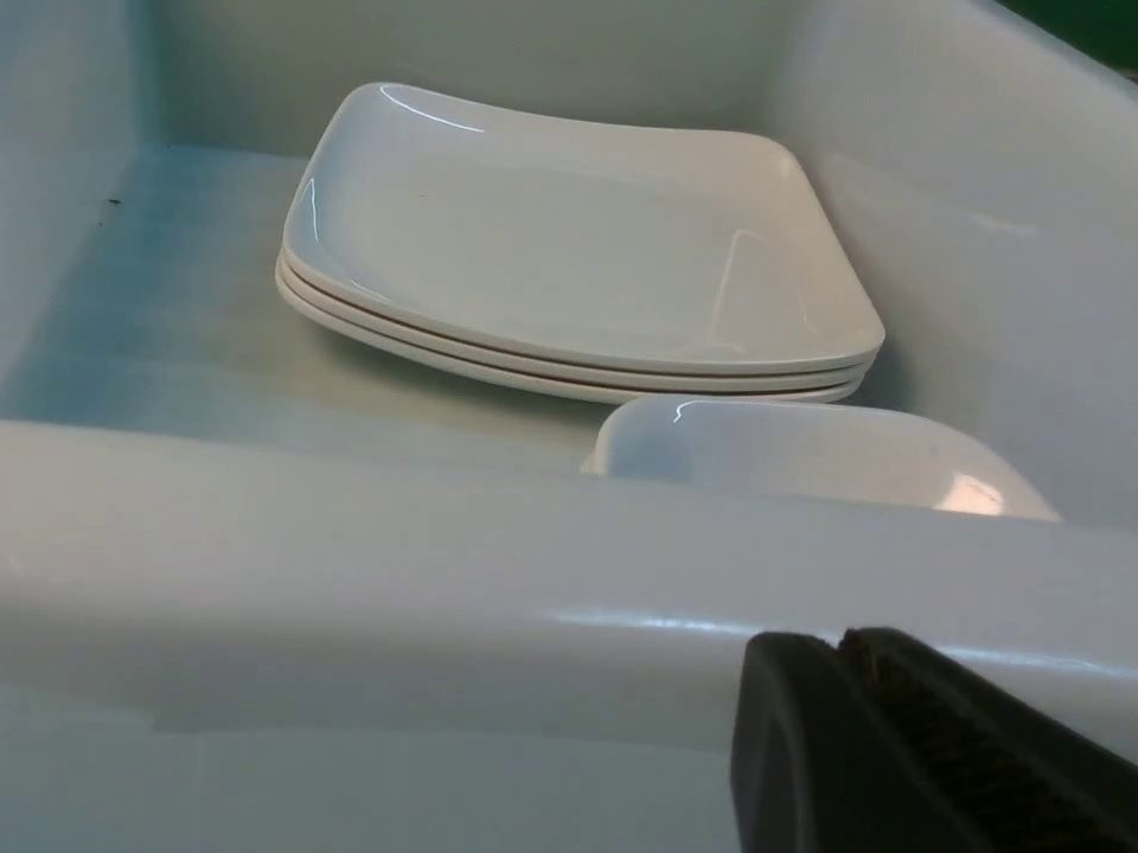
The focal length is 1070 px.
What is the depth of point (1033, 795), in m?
0.085
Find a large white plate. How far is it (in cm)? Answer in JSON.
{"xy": [617, 247], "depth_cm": 48.5}
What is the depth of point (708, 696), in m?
0.122
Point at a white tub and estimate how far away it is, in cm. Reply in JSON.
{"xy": [347, 635], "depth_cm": 12.1}
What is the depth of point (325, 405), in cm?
39.7
